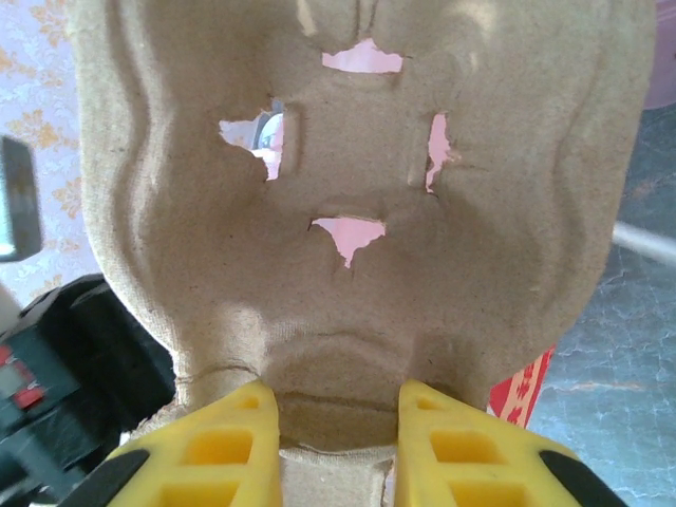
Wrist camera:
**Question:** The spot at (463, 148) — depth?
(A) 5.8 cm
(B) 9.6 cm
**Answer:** (B)

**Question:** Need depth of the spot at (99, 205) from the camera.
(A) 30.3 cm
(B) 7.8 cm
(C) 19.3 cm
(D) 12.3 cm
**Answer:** (B)

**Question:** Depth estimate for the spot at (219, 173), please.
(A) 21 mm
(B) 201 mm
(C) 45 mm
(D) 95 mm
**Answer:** (D)

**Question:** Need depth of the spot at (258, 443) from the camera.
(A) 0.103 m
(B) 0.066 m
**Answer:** (B)

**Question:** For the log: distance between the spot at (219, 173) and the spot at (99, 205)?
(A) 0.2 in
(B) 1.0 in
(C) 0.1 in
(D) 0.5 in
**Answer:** (B)

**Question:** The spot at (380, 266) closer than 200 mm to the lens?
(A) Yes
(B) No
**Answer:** (A)

